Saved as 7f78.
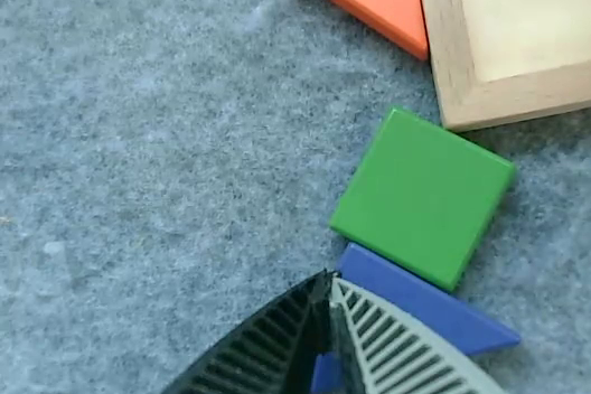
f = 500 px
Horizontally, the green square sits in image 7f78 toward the right.
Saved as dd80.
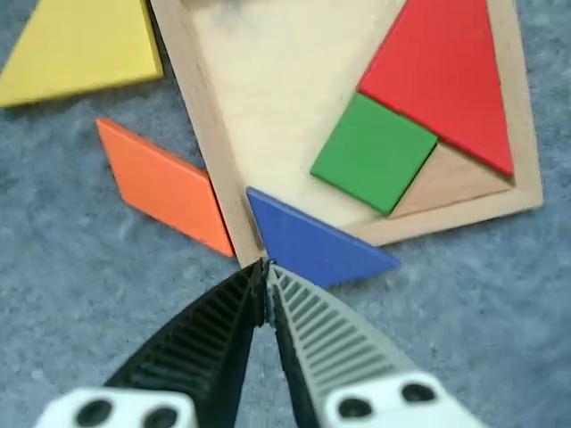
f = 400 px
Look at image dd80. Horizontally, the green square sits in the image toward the right.
